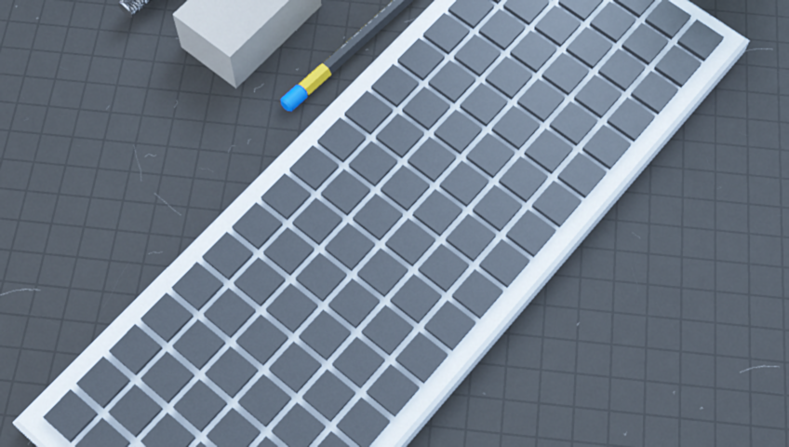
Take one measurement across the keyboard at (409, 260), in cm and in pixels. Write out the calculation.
Physical span ≈ 13.1 cm
Opposite edges: (293, 143), (493, 344)
Span in the image = √((493 - 293)² + (344 - 143)²) = 284 px
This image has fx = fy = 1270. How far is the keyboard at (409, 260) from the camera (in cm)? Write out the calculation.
Depth = focal length × physical span / span in the image = 1270 × 13.1 / 284 = 58.6 cm
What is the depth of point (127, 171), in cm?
59.3
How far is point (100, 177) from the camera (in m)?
0.592
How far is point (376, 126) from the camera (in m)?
0.585
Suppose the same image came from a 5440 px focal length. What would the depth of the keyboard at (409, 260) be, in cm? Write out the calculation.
Depth = focal length × physical span / span in the image = 5440 × 13.1 / 284 = 250.9 cm
